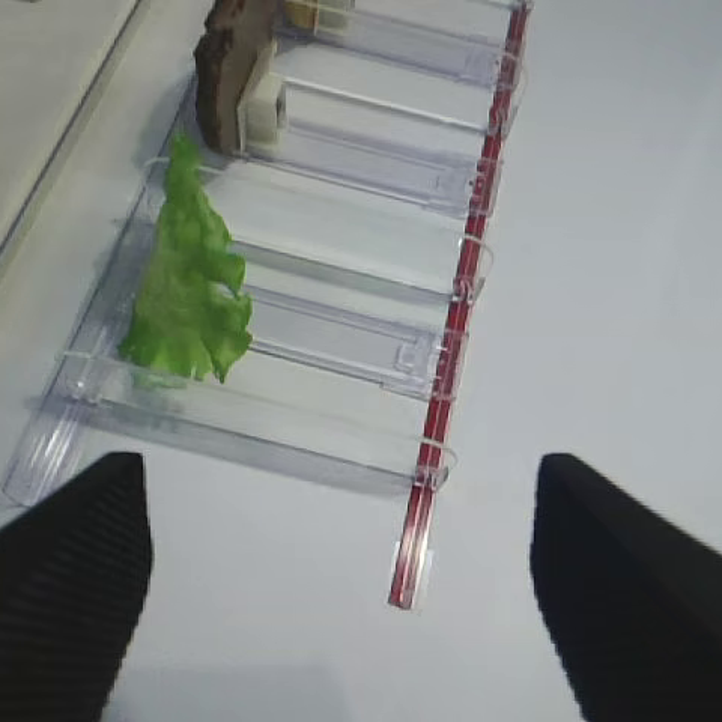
Compared with the fingertips, the lettuce seen at (190,312) sits off to the side by 6.5 centimeters to the left.
The forward distance from the fingertips along the gripper's axis to the lettuce seen at (190,312) is 18.9 centimeters.
